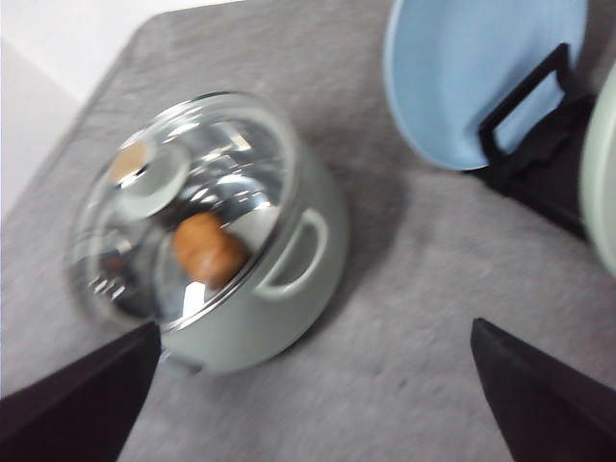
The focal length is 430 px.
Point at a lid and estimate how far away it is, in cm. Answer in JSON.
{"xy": [217, 154], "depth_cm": 45.2}
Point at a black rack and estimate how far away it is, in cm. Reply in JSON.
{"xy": [540, 173], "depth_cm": 39.1}
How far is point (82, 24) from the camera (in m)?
1.078
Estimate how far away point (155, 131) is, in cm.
45.0
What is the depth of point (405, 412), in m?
0.350
